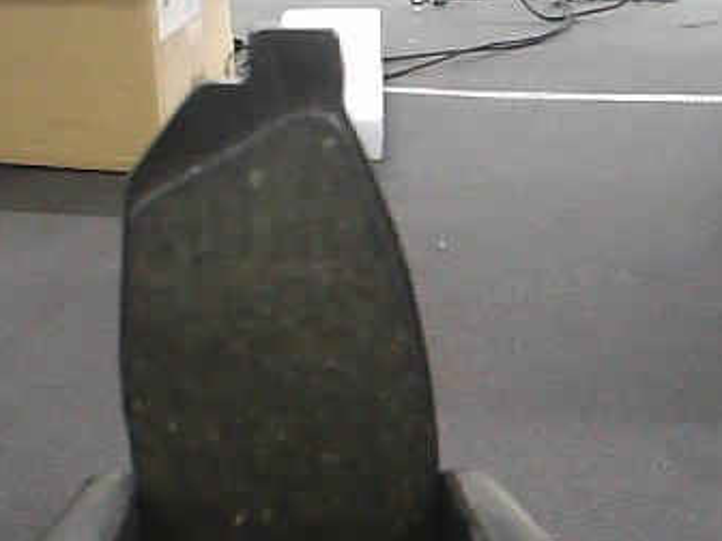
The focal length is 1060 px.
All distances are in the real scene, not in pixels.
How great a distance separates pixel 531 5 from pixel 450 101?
0.62m

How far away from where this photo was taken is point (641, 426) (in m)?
0.66

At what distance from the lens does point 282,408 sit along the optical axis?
11.8 centimetres

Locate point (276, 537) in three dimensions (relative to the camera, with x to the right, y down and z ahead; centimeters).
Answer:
(-1.0, 3.1, 12.0)

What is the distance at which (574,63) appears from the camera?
1.50 meters

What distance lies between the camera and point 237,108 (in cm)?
11.6

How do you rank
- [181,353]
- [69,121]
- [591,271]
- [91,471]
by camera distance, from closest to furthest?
[181,353] → [91,471] → [591,271] → [69,121]

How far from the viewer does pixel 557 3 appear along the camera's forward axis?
187.6 centimetres

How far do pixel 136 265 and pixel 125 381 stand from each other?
0.53 inches

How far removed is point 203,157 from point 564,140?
109.7 centimetres

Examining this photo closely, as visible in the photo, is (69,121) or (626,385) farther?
(69,121)

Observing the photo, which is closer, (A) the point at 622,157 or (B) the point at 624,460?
(B) the point at 624,460

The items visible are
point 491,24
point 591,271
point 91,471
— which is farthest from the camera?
point 491,24

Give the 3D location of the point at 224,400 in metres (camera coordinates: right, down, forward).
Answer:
(-0.015, 0.015, 0.118)

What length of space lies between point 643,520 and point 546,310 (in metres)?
0.25

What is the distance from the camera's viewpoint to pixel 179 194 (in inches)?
4.60

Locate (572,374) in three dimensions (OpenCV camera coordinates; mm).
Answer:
(140, 70, 718)

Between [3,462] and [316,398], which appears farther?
[3,462]

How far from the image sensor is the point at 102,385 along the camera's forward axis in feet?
2.30

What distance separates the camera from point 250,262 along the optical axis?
0.383ft

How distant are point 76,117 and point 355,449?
3.316 feet

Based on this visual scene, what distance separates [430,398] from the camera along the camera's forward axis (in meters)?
0.14
